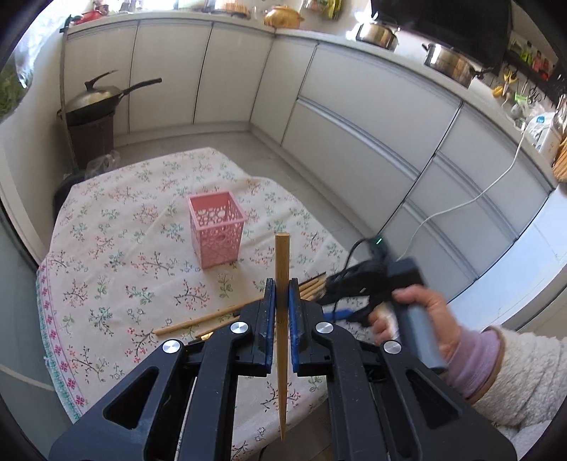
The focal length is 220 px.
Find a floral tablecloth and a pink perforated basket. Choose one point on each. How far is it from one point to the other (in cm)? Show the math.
Floral tablecloth: pixel (117, 256), depth ≈ 30.0 cm
Pink perforated basket: pixel (217, 230), depth ≈ 29.8 cm
Offset across the image ≈ 20.2 cm
Depth offset = 30.0 − 29.8 = 0.2 cm
Straight-line distance = √(offset across the image² + depth offset²) = √(20.2² + 0.2²) = 20.2 cm
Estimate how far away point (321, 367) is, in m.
0.06
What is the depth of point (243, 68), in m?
1.02
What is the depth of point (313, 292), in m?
0.38
